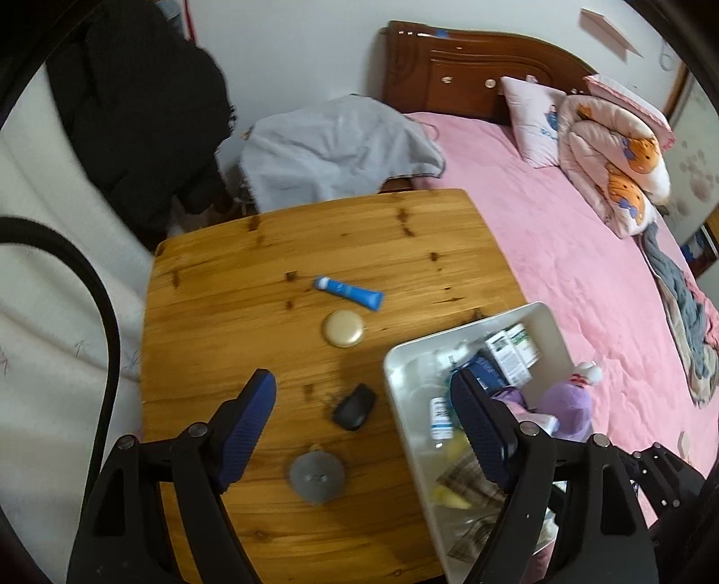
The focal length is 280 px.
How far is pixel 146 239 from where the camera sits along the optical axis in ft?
1.42

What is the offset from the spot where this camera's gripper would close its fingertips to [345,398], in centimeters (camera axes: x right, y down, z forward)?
(-1.8, 8.3, 18.3)

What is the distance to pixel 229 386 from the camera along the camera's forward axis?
33.0 centimetres

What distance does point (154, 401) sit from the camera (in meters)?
0.31

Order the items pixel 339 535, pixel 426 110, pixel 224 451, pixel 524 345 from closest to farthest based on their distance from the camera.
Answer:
pixel 224 451
pixel 339 535
pixel 524 345
pixel 426 110

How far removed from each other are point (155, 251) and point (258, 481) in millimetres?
496

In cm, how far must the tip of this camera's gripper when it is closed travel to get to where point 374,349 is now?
23.3

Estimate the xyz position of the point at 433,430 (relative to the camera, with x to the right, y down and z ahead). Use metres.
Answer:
(0.077, 0.140, 0.265)

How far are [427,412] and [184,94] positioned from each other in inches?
25.36

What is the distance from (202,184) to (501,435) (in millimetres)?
692

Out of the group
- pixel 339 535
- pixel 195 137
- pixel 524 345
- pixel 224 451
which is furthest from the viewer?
pixel 195 137

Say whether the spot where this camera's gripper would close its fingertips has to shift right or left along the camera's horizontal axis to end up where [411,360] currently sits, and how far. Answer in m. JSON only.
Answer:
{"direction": "right", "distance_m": 0.062}

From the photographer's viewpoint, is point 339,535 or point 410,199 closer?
point 339,535

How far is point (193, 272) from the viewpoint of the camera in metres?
0.41

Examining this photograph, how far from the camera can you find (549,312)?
307mm

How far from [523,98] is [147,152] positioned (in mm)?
1142

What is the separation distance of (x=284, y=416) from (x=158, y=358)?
227 mm

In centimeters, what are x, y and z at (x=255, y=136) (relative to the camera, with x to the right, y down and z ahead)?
(-29.6, -45.8, 63.7)

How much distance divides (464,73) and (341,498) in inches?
46.26

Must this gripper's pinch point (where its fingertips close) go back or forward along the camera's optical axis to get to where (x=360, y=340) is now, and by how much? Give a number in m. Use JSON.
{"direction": "forward", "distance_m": 0.229}

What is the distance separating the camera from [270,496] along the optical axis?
268 mm

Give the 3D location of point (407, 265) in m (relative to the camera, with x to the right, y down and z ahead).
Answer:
(0.071, -0.053, 0.422)

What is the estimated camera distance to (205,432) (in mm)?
70

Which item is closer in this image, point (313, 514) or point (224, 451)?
point (224, 451)

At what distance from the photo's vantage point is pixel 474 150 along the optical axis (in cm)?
74.9

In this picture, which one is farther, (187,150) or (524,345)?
(187,150)

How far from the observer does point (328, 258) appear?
1.390ft
